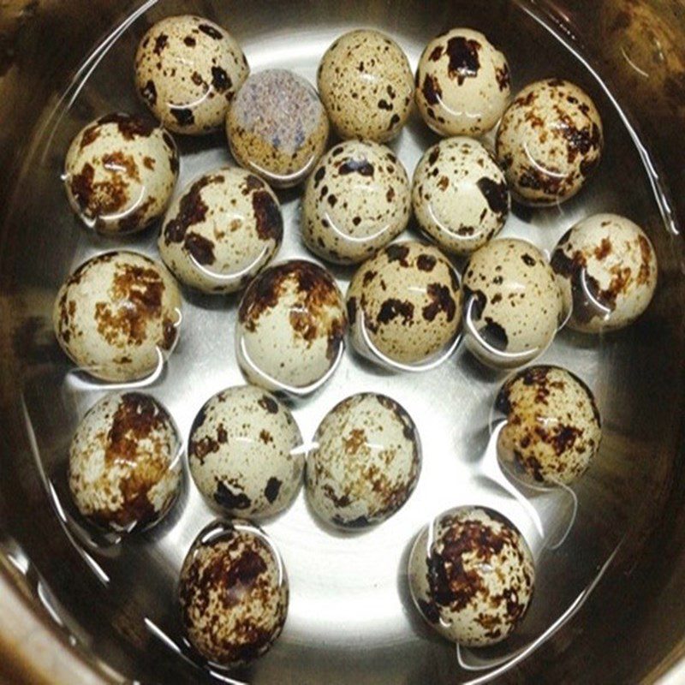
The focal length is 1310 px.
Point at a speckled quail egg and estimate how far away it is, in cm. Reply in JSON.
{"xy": [233, 592], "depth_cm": 27.7}
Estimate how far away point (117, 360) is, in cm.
29.3
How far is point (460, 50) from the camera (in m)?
0.307
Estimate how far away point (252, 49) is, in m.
0.345
